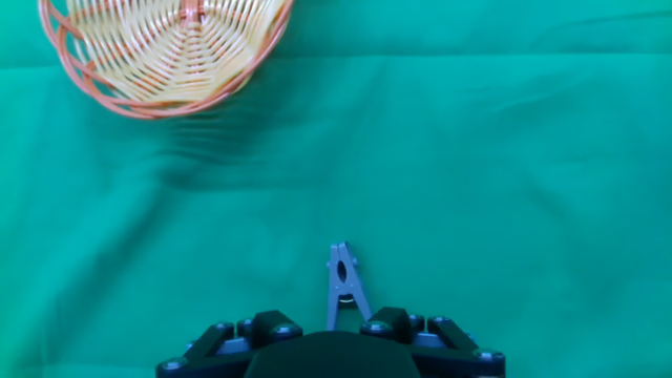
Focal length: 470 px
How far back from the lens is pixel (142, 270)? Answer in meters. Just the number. 0.277
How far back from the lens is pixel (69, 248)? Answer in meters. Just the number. 0.283
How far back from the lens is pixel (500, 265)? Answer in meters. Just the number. 0.252
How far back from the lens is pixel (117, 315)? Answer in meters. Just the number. 0.279
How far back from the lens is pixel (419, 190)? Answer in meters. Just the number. 0.257
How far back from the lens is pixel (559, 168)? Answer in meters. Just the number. 0.248
